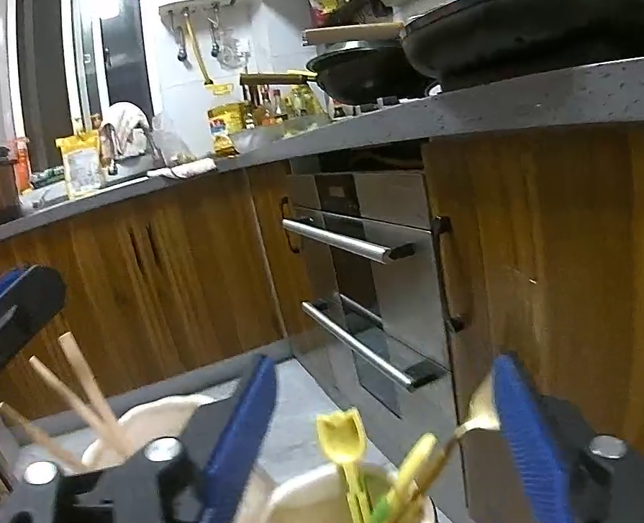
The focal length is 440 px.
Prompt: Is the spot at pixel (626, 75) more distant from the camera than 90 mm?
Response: Yes

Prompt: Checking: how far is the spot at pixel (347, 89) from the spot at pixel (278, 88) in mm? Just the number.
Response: 668

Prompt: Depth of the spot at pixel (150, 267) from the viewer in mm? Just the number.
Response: 1436

